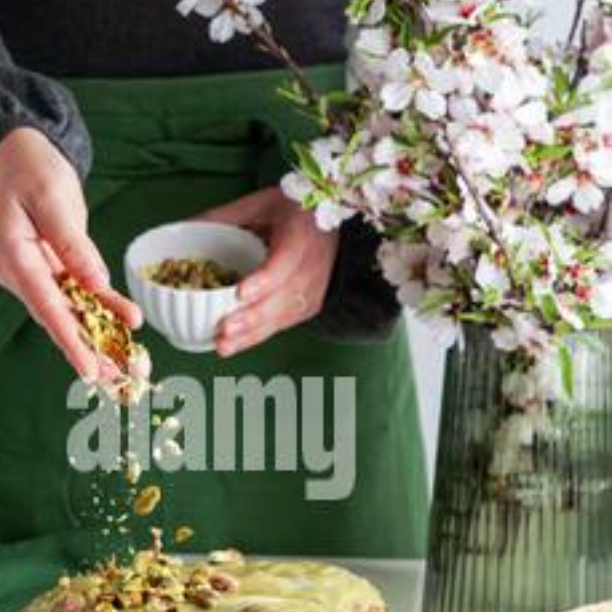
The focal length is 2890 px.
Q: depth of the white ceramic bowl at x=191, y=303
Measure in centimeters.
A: 197.3 cm, roughly.
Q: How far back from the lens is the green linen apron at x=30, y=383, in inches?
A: 89.9 in, roughly.
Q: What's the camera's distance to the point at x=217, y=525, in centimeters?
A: Close to 229.6 cm.
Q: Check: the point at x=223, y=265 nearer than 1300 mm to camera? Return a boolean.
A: False
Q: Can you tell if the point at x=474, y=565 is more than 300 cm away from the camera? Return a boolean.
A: False
